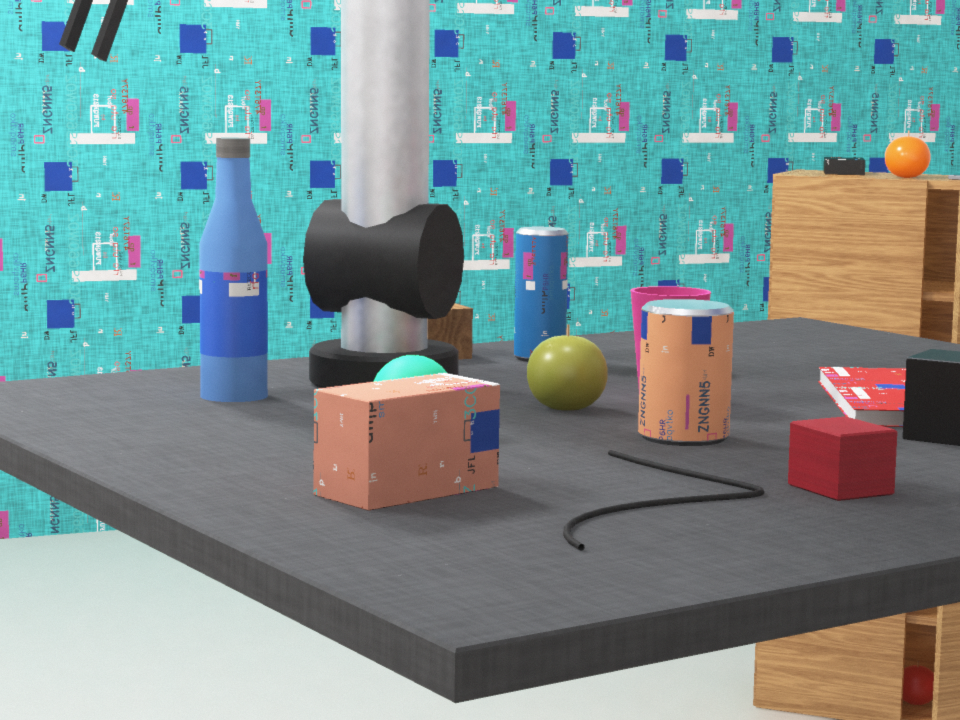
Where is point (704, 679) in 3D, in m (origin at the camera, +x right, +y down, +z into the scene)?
(0.438, 0.624, 3.822)

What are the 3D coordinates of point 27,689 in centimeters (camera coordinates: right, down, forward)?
(-85.5, 62.3, 369.9)

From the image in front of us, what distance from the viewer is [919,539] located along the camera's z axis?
1268mm

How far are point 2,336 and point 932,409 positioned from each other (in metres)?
3.525

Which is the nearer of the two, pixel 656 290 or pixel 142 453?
pixel 142 453

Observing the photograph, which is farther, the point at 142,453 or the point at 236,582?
the point at 142,453

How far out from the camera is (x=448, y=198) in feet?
16.919

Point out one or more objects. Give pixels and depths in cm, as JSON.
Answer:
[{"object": "block", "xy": [842, 458], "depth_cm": 137.0}]

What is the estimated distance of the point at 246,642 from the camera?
4.016 meters

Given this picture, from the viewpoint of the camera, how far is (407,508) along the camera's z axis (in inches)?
52.48

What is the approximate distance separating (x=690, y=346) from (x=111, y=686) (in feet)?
7.963

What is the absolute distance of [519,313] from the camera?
1982 millimetres

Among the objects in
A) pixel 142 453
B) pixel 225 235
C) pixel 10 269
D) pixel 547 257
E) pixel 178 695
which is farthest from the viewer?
pixel 10 269

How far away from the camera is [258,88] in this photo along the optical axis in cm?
491.7

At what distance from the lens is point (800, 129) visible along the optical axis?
5535mm

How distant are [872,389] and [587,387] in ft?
0.889

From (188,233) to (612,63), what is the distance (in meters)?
1.249

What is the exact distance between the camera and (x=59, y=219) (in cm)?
477.5
